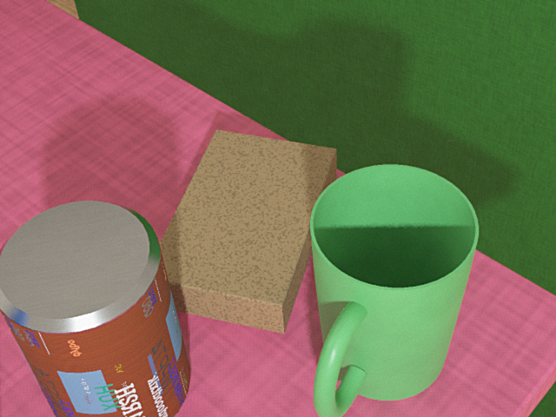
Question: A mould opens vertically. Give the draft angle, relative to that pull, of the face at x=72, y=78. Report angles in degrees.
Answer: 90

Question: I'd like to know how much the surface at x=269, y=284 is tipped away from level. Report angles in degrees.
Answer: 0

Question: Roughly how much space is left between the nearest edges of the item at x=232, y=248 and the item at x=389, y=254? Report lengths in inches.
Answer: 0.8

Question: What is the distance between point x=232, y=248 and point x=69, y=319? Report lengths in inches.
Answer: 5.6

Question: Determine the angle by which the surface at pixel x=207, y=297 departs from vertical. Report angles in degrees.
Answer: 0

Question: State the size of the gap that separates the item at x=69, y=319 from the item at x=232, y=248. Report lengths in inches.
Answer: 0.6

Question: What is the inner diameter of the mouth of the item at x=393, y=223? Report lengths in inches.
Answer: 2.9

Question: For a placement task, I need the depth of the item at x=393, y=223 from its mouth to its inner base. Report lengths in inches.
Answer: 3.9

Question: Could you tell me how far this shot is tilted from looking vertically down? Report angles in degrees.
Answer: 42

